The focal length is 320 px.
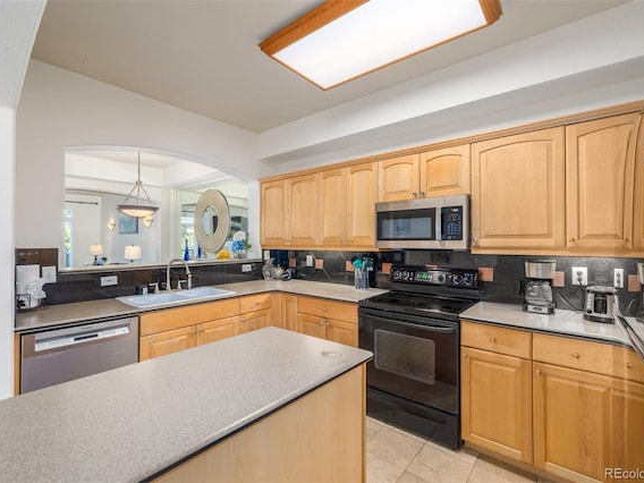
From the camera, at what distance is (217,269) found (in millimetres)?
3384

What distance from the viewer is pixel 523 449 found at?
188 cm

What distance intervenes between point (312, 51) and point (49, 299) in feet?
8.27

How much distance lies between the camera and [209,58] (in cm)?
227

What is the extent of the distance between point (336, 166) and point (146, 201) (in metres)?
4.60

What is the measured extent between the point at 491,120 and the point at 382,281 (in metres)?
1.64

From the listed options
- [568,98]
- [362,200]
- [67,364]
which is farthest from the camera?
[362,200]

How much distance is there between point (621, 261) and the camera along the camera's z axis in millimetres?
2040

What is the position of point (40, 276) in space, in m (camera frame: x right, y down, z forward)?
(-1.95, 0.24, 2.15)

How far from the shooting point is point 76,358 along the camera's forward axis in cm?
190

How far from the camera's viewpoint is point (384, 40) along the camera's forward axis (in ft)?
6.02

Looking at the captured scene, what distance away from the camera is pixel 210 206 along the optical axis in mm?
4733

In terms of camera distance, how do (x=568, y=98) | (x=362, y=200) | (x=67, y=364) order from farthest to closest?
1. (x=362, y=200)
2. (x=568, y=98)
3. (x=67, y=364)

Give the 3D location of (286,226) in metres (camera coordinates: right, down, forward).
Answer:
(-0.40, -0.17, 3.56)

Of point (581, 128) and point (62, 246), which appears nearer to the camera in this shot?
point (581, 128)

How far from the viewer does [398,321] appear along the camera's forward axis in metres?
2.31

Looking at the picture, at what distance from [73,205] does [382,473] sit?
6.52m

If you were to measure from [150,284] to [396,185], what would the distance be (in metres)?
2.36

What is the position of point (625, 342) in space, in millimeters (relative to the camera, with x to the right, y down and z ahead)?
(1503, 503, 1611)

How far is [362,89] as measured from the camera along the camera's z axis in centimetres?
273

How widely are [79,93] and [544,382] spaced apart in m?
3.74

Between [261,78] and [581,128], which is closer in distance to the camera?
[581,128]
